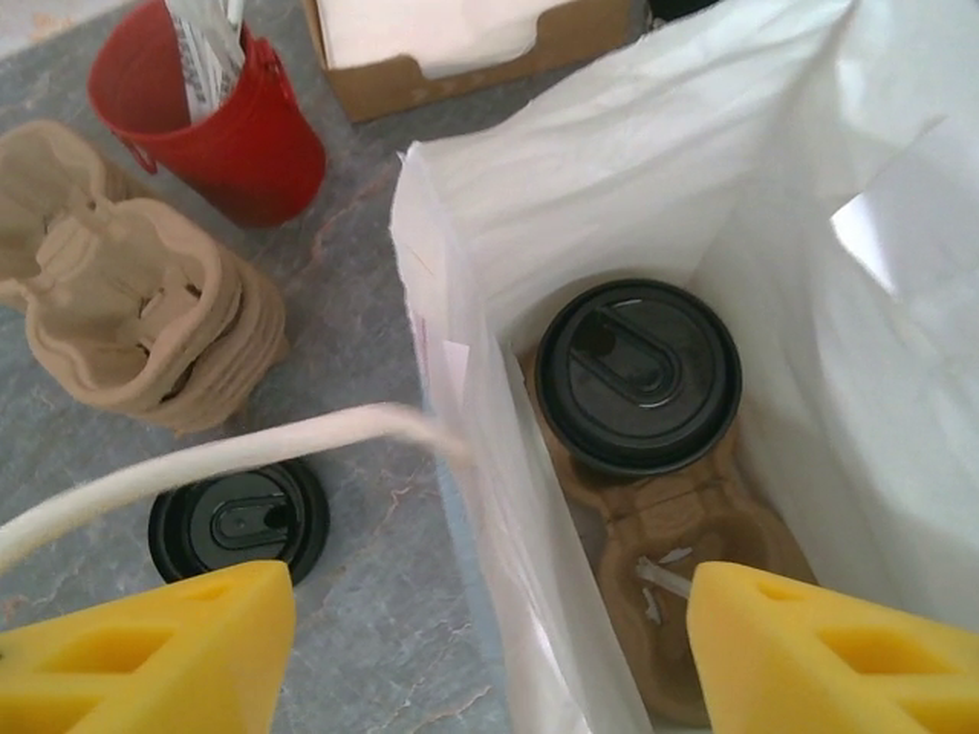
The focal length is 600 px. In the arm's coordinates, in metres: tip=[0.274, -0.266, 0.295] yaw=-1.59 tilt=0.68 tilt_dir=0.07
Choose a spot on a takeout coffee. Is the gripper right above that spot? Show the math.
Takeout coffee: pixel (640, 375)
Where the gripper would land: (528, 529)
Error right in the image ≈ 0.052 m
Error up in the image ≈ 0.067 m
Image right, in the arm's axes = (cos(yaw), sin(yaw)) = (cos(-1.59), sin(-1.59)) = (-0.019, -1.000)
Image up, in the arm's axes = (-sin(yaw), cos(yaw)) = (1.000, -0.019)
Move = error right × image right + error up × image up = 0.052 × (-0.019, -1.000) + 0.067 × (1.000, -0.019) = (0.066, -0.053) m
New position = tip + move = (0.274, -0.266) + (0.066, -0.053) = (0.340, -0.319) m
Distance to move = √(0.066² + (-0.053)²) = 0.085 m
Lined up (within 0.02 m)? 0.085 ≥ 0.02, so no
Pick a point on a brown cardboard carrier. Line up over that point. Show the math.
Brown cardboard carrier: pixel (696, 528)
Where the gripper would land: (528, 529)
Error right in the image ≈ 0.091 m
Error up in the image ≈ 0.001 m
Image right, in the arm's axes = (cos(yaw), sin(yaw)) = (cos(-1.59), sin(-1.59)) = (-0.019, -1.000)
Image up, in the arm's axes = (-sin(yaw), cos(yaw)) = (1.000, -0.019)
Move = error right × image right + error up × image up = 0.091 × (-0.019, -1.000) + 0.001 × (1.000, -0.019) = (-0.001, -0.091) m
New position = tip + move = (0.274, -0.266) + (-0.001, -0.091) = (0.273, -0.357) m
Distance to move = √((-0.001)² + (-0.091)²) = 0.091 m
Lined up before the move (within 0.02 m)? 0.091 ≥ 0.02, so no
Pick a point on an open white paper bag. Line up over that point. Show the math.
Open white paper bag: pixel (505, 230)
Where the gripper would land: (528, 529)
Error right in the image ≈ -0.001 m
Error up in the image ≈ 0.097 m
Image right, in the arm's axes = (cos(yaw), sin(yaw)) = (cos(-1.59), sin(-1.59)) = (-0.019, -1.000)
Image up, in the arm's axes = (-sin(yaw), cos(yaw)) = (1.000, -0.019)
Move = error right × image right + error up × image up = -0.001 × (-0.019, -1.000) + 0.097 × (1.000, -0.019) = (0.097, -0.001) m
New position = tip + move = (0.274, -0.266) + (0.097, -0.001) = (0.371, -0.267) m
Distance to move = √(0.097² + (-0.001)²) = 0.097 m
Lined up before the move (within 0.02 m)? 0.097 ≥ 0.02, so no
